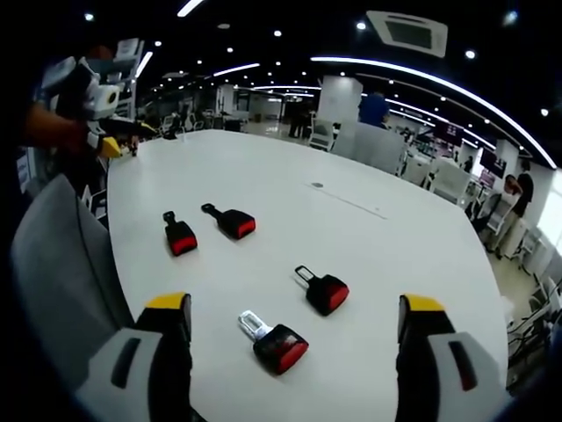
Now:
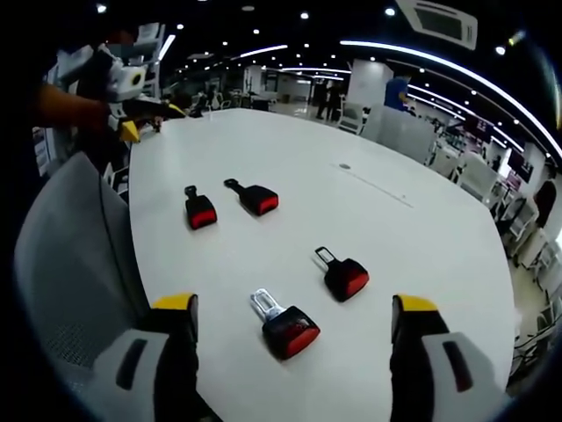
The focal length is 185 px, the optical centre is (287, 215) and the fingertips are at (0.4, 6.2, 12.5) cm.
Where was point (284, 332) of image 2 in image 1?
[275, 349]
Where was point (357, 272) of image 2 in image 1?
[337, 286]
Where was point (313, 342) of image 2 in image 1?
[303, 356]
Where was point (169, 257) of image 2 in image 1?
[153, 283]
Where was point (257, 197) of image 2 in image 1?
[235, 221]
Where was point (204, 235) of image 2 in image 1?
[186, 261]
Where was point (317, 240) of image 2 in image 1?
[296, 258]
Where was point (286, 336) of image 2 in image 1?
[277, 353]
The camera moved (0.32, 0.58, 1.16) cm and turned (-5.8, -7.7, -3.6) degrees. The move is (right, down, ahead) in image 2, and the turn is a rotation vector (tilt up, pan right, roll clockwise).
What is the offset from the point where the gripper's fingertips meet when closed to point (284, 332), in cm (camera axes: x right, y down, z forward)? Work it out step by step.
Same point in image 1: (275, 349)
Lens distortion: too large to triangulate
Estimated depth ≈ 15.8 cm
Right of the camera ≈ -0.3 cm
Down from the camera ≈ 11.7 cm
From the fingertips = (right, down, depth) − fingertips = (-0.3, 11.7, 15.8) − (0.4, 6.2, 12.5) = (-0.7, 5.5, 3.3) cm
Between the fingers? no
